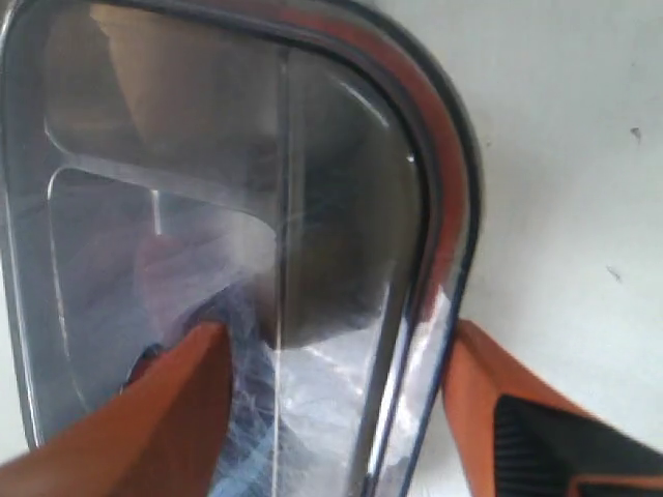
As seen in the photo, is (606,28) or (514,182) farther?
(514,182)

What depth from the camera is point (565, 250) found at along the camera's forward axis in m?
0.147

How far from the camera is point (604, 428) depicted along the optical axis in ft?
0.246

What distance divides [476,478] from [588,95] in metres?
0.098

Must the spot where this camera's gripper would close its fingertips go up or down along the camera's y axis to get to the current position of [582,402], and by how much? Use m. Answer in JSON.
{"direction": "down", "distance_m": 0.021}

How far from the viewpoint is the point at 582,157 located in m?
0.139

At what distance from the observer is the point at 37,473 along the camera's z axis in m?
0.062

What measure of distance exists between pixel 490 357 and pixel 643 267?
68 mm

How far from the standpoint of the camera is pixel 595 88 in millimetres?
133

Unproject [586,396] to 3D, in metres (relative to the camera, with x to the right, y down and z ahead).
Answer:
(0.077, 0.051, 0.154)

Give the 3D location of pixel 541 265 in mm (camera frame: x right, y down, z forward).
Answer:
(63, 12, 152)

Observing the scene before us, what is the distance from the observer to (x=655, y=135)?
12.8cm

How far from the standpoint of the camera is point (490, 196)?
6.11 inches

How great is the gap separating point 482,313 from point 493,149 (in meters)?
0.053

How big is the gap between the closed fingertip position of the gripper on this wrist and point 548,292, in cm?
7.2

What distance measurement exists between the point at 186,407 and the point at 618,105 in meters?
0.124

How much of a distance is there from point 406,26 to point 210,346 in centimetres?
11.1

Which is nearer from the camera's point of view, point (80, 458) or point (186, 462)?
point (80, 458)

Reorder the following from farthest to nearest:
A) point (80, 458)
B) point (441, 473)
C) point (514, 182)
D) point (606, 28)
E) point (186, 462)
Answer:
point (441, 473)
point (514, 182)
point (606, 28)
point (186, 462)
point (80, 458)

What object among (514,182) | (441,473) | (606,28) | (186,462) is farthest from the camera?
(441,473)

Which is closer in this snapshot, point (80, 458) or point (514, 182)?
point (80, 458)

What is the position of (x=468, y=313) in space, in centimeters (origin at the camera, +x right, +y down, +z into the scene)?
(4.6, 2.9, 16.9)

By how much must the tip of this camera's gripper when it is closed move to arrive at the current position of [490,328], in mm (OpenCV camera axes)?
(50, 1, 46)

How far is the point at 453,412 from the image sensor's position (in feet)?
0.363

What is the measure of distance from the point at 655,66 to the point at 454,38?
52 mm

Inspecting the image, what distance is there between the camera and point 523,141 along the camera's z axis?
0.479 feet

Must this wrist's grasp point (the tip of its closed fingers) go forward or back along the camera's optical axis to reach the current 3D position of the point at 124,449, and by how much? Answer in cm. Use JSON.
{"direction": "back", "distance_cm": 5.1}
